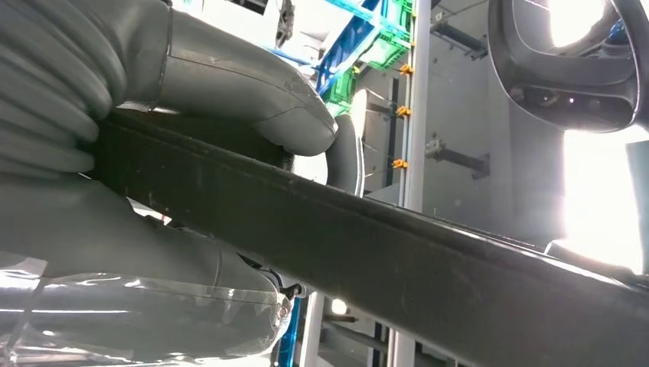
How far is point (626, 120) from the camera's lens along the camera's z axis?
268 mm

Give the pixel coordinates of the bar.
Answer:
(383, 253)

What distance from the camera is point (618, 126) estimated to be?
0.275 m

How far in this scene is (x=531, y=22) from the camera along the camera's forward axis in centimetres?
32.4
